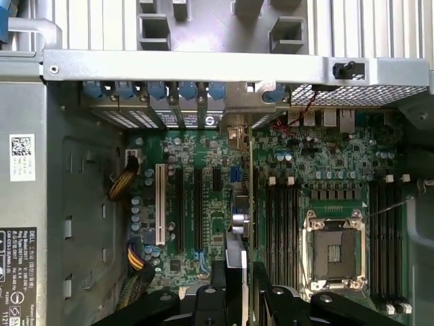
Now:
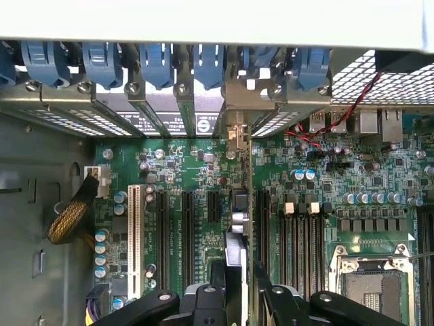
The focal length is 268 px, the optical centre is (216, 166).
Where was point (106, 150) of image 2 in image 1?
[138, 138]
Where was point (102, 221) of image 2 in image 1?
[136, 190]
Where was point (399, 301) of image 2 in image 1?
[354, 251]
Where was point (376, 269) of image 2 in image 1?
[337, 227]
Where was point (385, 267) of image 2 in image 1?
[344, 226]
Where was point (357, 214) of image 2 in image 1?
[324, 187]
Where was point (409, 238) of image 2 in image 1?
[363, 205]
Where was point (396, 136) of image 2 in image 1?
[349, 129]
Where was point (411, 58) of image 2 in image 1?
[326, 85]
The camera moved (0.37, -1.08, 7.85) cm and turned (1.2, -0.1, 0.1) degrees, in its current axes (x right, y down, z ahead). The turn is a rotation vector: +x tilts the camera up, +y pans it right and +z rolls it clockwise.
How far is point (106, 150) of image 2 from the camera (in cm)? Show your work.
Match in image 1: (138, 138)
Lens distortion: small
With the camera's turn undone = (138, 138) rotated by (-1.2, 0.1, -0.1) degrees = (139, 144)
Disparity in x = 139 - 106 = 33 px
Pixels from centre = 139 - 216 = -77 px
Depth = (focal length · move right - pixels from centre · move ahead) / disparity = (268 · 0.37 - (-77) · 7.85) / 33 = (99.16 - (-604.45)) / 33 = 703.61 / 33 = 21.3 cm
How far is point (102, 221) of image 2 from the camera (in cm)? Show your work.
Match in image 1: (136, 190)
Lens distortion: small
With the camera's turn undone = (136, 190) rotated by (-1.2, 0.1, -0.1) degrees = (136, 196)
Disparity in x = 136 - 102 = 34 px
Pixels from centre = 136 - 216 = -80 px
Depth = (focal length · move right - pixels from centre · move ahead) / disparity = (268 · 0.37 - (-80) · 7.85) / 34 = (99.16 - (-628)) / 34 = 727.16 / 34 = 21.4 cm
